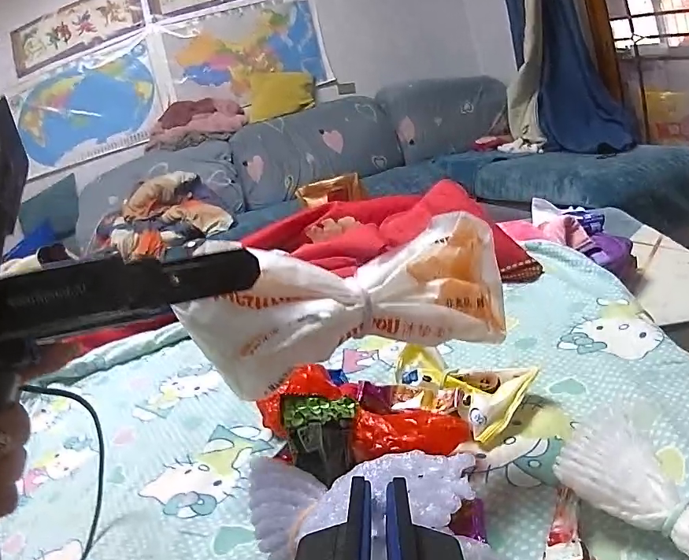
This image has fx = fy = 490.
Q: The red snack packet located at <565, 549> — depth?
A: Roughly 0.6 ft
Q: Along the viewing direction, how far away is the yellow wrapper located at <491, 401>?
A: Roughly 1.0 ft
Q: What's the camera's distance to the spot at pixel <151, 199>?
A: Roughly 7.1 ft
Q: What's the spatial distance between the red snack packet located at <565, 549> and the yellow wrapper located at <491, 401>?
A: Roughly 0.4 ft
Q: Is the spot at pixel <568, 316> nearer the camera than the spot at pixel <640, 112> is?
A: Yes
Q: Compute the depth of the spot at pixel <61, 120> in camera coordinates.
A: Roughly 8.2 ft
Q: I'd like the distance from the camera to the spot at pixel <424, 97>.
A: Roughly 9.4 ft
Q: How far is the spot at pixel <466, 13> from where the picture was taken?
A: Roughly 10.2 ft
